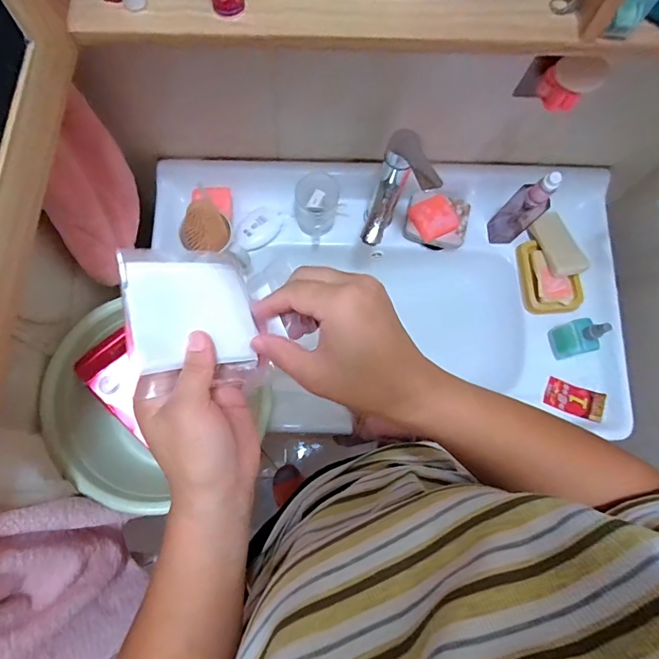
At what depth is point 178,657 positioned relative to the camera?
0.798 feet

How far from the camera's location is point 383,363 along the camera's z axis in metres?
0.248

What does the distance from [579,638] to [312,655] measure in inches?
4.76

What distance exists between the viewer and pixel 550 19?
433mm

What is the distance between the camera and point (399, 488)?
0.350 m

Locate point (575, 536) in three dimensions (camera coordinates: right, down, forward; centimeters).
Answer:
(12.4, 10.6, 20.7)

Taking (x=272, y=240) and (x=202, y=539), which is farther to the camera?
(x=272, y=240)

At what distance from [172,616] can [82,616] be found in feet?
0.972

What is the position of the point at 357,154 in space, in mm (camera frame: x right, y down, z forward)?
(45, -302, 760)

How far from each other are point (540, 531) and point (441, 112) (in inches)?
26.05

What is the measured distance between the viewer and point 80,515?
42.6 centimetres

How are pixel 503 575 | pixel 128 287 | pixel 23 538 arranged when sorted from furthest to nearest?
pixel 23 538 → pixel 128 287 → pixel 503 575

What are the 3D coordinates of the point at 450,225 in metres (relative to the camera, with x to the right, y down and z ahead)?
(0.199, -0.168, 0.723)

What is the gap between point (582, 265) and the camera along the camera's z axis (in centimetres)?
73.8

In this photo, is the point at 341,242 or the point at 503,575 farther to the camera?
the point at 341,242

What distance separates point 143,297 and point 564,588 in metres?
0.270

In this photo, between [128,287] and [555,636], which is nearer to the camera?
[555,636]

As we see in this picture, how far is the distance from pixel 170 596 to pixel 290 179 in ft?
2.274

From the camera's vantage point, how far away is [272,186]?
783 mm

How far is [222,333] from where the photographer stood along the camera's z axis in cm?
27.6

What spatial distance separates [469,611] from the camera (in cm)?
18.9

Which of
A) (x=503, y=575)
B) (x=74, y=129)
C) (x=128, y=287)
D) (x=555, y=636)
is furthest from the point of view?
(x=74, y=129)

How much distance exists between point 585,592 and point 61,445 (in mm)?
569
